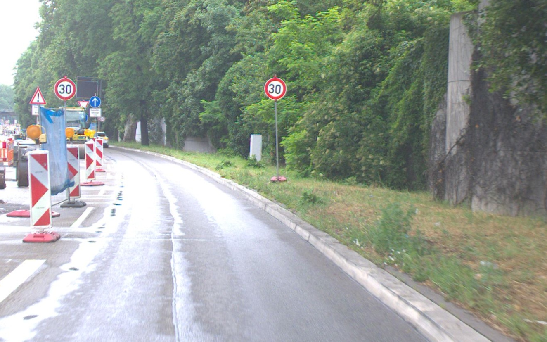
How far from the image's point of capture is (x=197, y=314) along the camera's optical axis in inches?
475

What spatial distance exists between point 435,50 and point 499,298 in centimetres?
2886

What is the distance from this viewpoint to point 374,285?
46.2ft

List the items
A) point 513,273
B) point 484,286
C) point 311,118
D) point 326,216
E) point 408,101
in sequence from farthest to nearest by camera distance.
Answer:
point 311,118
point 408,101
point 326,216
point 513,273
point 484,286

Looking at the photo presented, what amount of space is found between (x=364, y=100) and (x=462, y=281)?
30530mm

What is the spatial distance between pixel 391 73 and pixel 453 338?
31886mm

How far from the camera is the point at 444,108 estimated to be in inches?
1436

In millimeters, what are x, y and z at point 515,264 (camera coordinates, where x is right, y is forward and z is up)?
(2422, 14267, -926)

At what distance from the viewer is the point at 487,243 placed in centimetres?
1670

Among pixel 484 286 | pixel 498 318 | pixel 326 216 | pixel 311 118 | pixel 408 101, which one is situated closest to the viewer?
pixel 498 318

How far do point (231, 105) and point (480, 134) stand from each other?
52.0m

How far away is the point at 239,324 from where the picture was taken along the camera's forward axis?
11402mm

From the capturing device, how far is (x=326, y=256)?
708 inches

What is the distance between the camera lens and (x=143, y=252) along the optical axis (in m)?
18.1

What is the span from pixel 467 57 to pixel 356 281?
1718 centimetres

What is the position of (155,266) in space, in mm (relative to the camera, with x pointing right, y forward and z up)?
(-1354, 16159, -1086)

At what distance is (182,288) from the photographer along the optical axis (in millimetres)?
14340

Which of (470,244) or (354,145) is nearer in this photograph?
(470,244)

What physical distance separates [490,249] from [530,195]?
9687 millimetres

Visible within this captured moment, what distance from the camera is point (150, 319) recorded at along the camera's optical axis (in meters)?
11.7

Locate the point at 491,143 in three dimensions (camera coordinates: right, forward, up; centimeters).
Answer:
(408, 2669, 50)

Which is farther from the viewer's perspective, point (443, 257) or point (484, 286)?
point (443, 257)

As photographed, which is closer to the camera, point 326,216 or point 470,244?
point 470,244
